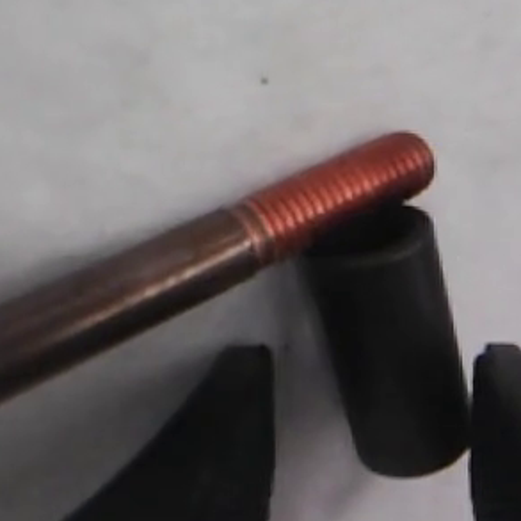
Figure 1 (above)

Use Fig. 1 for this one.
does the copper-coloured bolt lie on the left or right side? left
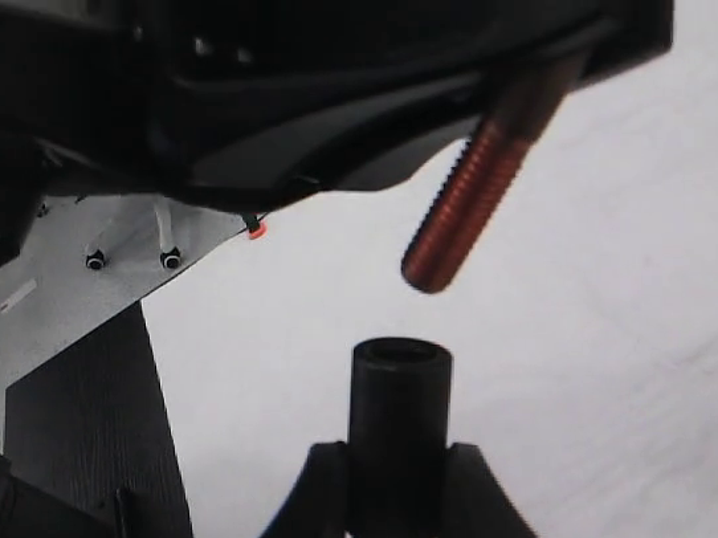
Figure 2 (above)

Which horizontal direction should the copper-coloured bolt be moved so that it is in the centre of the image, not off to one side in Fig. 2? left
